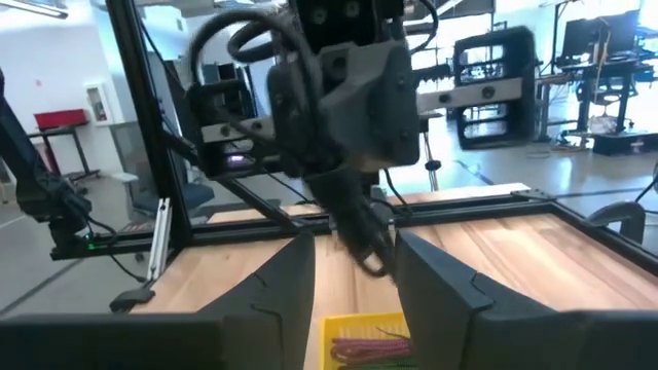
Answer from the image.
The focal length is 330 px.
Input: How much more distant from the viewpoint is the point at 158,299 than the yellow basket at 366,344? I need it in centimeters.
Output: by 19.8 cm
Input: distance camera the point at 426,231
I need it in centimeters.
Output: That's 61.9 cm.
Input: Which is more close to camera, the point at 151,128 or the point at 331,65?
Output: Pretty sure it's the point at 331,65.
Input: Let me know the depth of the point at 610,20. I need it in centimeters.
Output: Estimated at 335.2 cm.
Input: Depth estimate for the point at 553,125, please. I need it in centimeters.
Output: 409.9 cm.
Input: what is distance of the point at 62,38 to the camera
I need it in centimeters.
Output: Roughly 445.6 cm.
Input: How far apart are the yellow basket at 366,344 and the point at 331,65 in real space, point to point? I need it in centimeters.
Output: It's about 25.1 cm.
